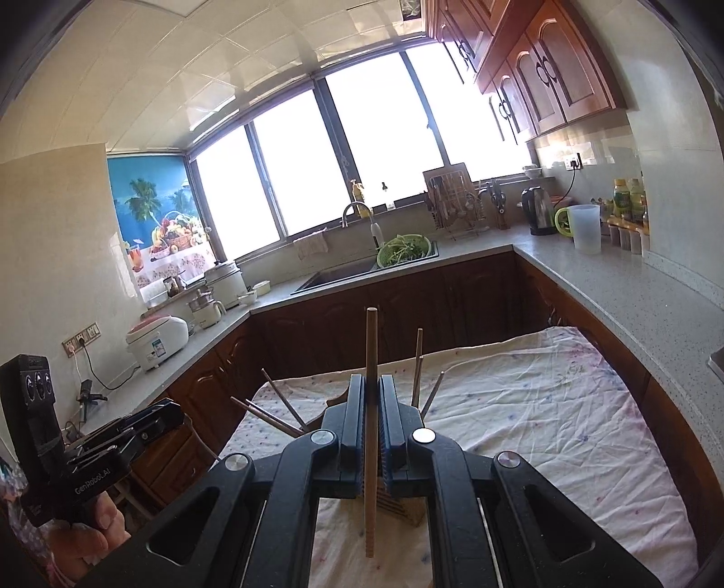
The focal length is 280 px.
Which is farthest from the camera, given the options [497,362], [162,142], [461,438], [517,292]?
[162,142]

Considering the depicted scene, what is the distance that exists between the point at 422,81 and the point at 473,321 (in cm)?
166.8

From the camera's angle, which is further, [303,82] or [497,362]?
[303,82]

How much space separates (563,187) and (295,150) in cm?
187.7

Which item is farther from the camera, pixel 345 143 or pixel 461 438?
pixel 345 143

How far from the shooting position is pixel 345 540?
27.2 cm

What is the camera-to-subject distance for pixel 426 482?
6.4 centimetres

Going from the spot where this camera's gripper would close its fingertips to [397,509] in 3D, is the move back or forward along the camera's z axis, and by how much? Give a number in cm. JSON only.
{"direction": "forward", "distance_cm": 13.4}

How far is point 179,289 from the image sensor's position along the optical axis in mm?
1586

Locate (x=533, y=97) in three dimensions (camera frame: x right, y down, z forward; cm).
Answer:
(70.7, -90.9, 76.6)

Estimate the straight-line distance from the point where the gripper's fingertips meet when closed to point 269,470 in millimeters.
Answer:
71

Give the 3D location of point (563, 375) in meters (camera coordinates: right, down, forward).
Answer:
(0.352, 0.117, 0.403)

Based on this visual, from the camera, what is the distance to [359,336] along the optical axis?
1430 millimetres

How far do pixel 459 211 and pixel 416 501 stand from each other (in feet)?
4.809

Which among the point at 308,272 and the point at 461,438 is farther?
the point at 308,272

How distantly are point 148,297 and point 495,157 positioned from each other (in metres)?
2.440

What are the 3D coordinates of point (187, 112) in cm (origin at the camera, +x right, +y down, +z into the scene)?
(-131.0, -143.7, 130.6)

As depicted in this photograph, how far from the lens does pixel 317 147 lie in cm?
177.5

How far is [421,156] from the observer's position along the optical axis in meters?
1.659

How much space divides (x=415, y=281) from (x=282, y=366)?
93.5 centimetres

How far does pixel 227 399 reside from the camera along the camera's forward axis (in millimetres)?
1196

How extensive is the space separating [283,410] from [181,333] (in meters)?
0.956

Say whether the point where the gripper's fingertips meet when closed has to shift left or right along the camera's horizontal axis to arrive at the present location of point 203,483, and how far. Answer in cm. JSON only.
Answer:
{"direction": "left", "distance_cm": 4.4}

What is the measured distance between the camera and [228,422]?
115.9cm

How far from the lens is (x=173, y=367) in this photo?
99.8cm

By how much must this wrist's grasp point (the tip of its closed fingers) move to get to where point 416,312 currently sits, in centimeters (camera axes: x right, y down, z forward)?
(23.3, -2.6, 118.8)

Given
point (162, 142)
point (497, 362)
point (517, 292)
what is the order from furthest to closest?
point (162, 142), point (517, 292), point (497, 362)
